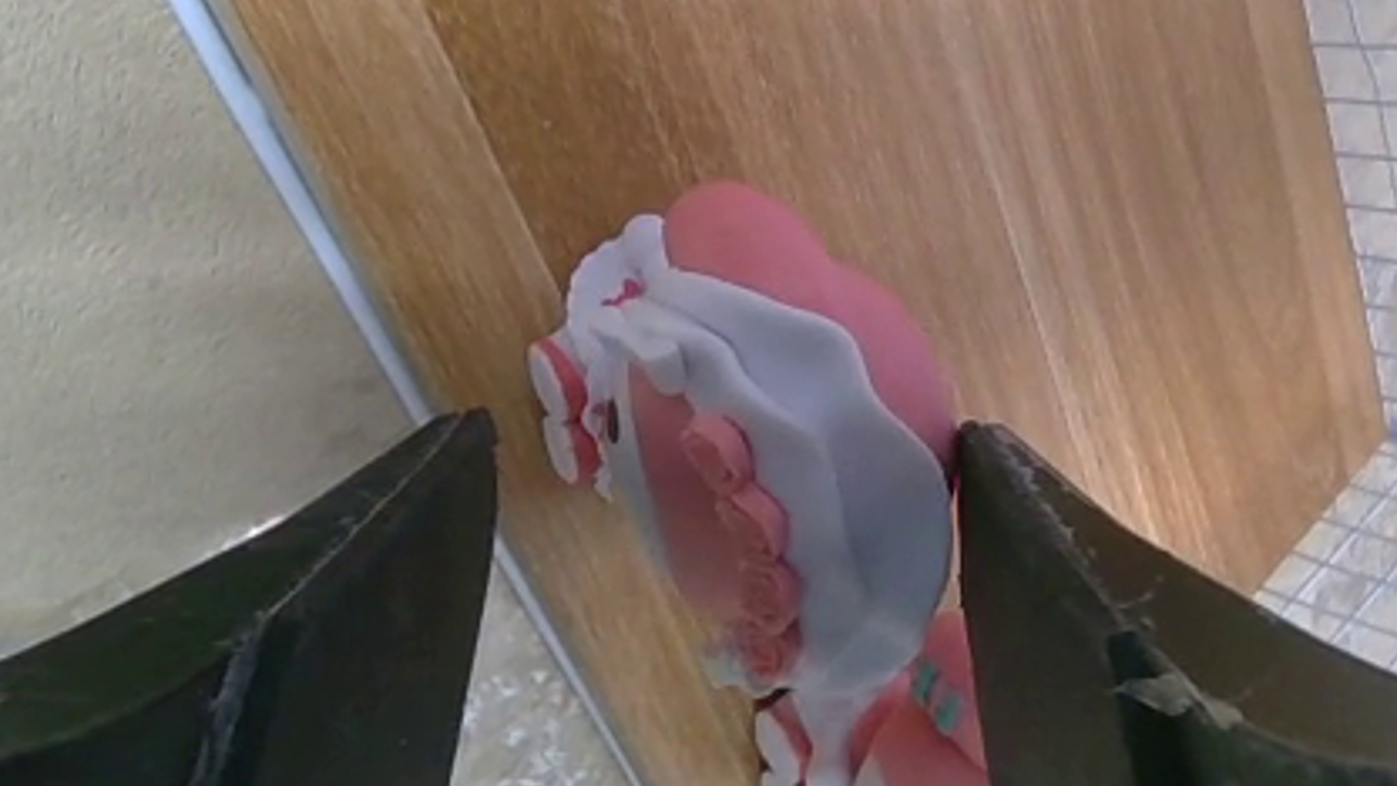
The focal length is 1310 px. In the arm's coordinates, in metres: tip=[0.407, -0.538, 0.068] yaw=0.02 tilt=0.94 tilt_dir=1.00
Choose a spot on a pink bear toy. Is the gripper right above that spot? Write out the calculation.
Pink bear toy: at (747, 394)
Where the gripper would land: (721, 455)
Gap right in the image ≈ -0.009 m
Gap up in the image ≈ 0.011 m
Image right, in the arm's axes = (cos(yaw), sin(yaw)) = (cos(0.02), sin(0.02)) = (1.000, 0.020)
Image up, in the arm's axes = (-sin(yaw), cos(yaw)) = (-0.020, 1.000)
Move = gap right * image right + gap up * image up = -0.009 * (1.000, 0.020) + 0.011 * (-0.020, 1.000) = (-0.009, 0.011) m
Target = tip + move = (0.407, -0.538) + (-0.009, 0.011) = (0.398, -0.527) m
Length of the move = sqrt((-0.009)^2 + 0.011^2) = 0.014 m
Lined up (within 0.02 m)? 0.014 < 0.02, so yes
